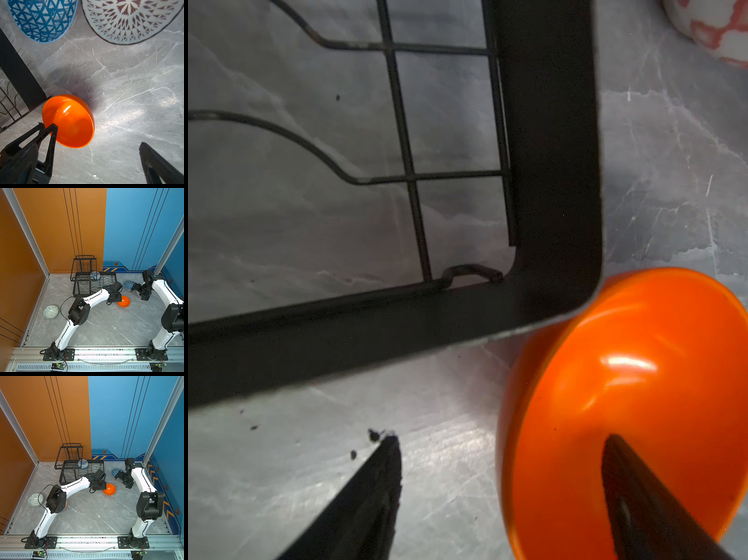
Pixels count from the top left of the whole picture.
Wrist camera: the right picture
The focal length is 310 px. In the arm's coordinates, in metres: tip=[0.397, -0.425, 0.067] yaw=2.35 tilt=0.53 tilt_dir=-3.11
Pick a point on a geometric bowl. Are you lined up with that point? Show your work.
Geometric bowl: pixel (731, 34)
Where the gripper would land: (501, 456)
Gap right in the picture ≈ 0.098 m
Gap up in the picture ≈ 0.135 m
Picture right, in the arm's axes = (cos(yaw), sin(yaw)) = (cos(2.35), sin(2.35)) = (-0.703, 0.711)
Picture up, in the arm's axes = (-sin(yaw), cos(yaw)) = (-0.711, -0.703)
Move = gap right * picture right + gap up * picture up = 0.098 * (-0.703, 0.711) + 0.135 * (-0.711, -0.703) = (-0.165, -0.025) m
New position = tip + move = (0.397, -0.425) + (-0.165, -0.025) = (0.232, -0.450) m
Length of the move = sqrt((-0.165)^2 + (-0.025)^2) = 0.167 m
Lined up (within 0.02 m)? 0.167 >= 0.02, so no
